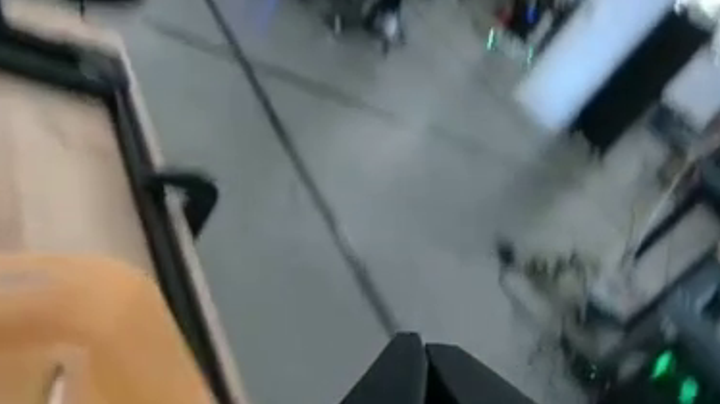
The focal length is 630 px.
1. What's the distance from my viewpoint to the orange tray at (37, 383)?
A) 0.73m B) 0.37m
B) 0.37m
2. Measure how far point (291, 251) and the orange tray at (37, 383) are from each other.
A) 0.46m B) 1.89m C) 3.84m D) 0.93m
B) 1.89m
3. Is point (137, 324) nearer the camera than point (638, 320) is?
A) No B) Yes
B) Yes
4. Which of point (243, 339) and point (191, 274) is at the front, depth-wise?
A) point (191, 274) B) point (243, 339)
A) point (191, 274)
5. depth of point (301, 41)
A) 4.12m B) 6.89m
A) 4.12m
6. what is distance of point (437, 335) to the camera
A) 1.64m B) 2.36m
B) 2.36m
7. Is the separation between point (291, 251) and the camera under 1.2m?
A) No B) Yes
A) No
